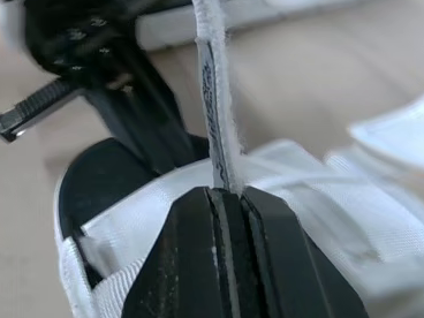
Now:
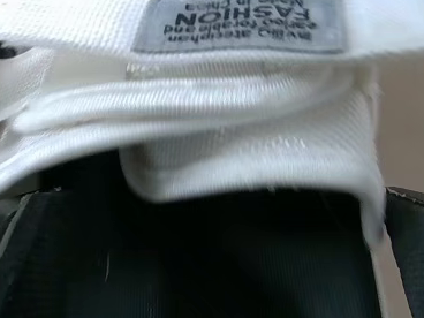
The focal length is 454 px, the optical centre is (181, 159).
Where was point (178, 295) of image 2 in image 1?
out of view
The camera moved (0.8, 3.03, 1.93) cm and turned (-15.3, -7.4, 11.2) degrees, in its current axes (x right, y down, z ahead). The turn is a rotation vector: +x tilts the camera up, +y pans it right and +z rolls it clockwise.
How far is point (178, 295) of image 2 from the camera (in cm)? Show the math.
Match in image 1: out of view, so can't triangulate
Depth by eye ~ 9.2 cm
